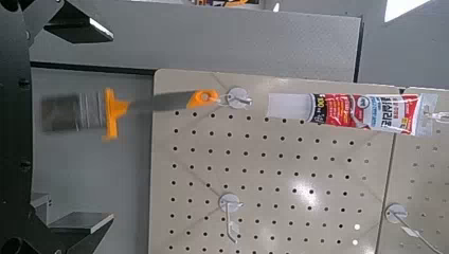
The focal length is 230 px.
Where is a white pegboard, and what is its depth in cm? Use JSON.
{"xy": [303, 169], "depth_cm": 37.7}
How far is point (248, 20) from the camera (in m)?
0.373
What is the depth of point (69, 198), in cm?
40.9
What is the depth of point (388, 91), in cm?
36.4
